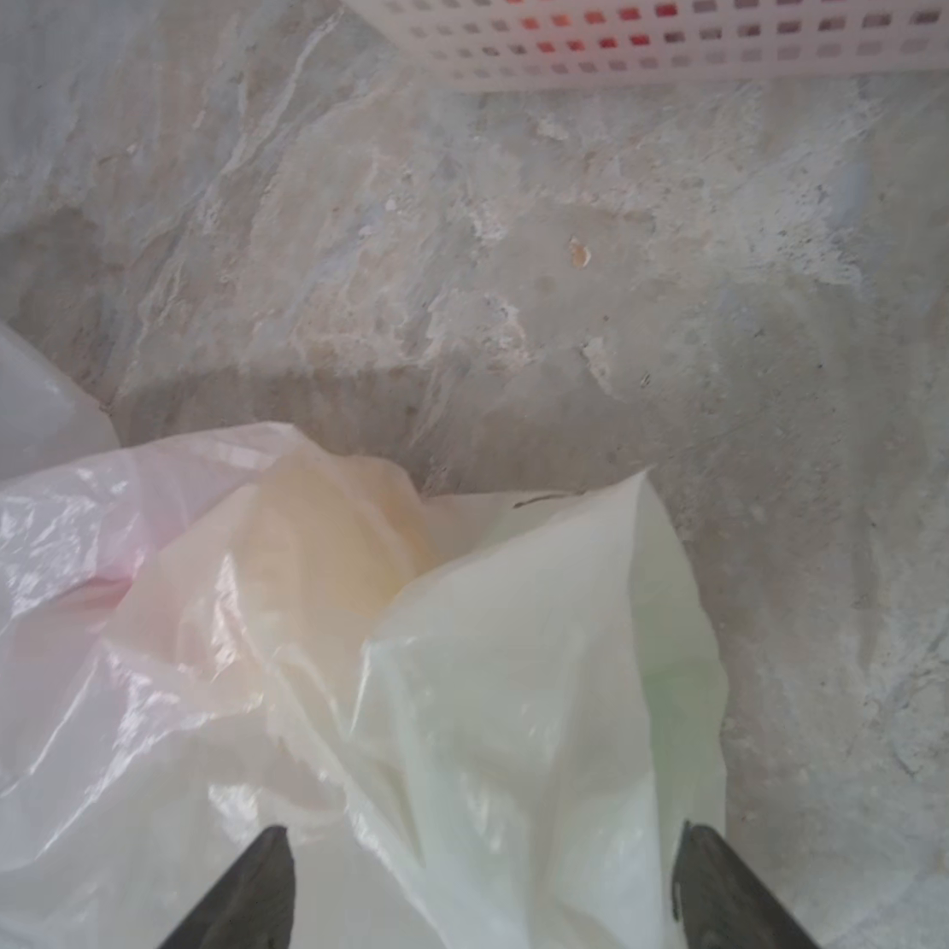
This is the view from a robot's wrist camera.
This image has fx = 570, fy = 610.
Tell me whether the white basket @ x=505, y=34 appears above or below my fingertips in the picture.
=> Above.
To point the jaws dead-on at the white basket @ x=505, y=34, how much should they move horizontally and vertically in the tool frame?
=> Right by 0.3 cm, up by 13.4 cm.
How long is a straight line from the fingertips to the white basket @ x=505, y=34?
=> 21.9 cm.
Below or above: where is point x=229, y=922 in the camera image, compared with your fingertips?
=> Below.
